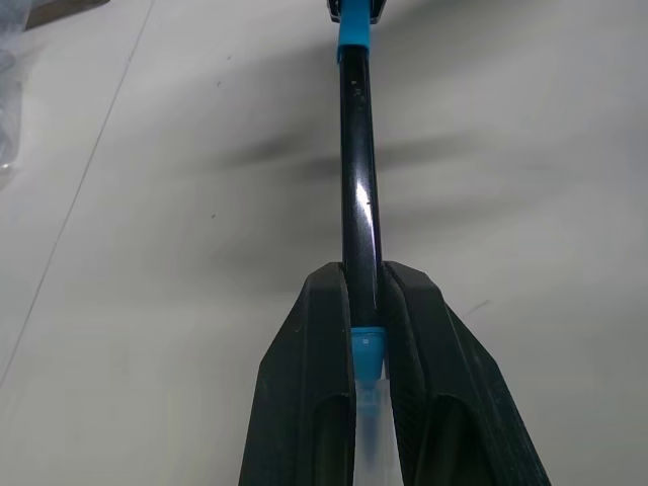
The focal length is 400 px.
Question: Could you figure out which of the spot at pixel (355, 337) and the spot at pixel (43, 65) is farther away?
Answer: the spot at pixel (43, 65)

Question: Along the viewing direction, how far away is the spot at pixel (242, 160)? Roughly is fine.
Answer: roughly 0.23 m

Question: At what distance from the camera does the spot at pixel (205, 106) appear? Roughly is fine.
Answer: roughly 0.27 m

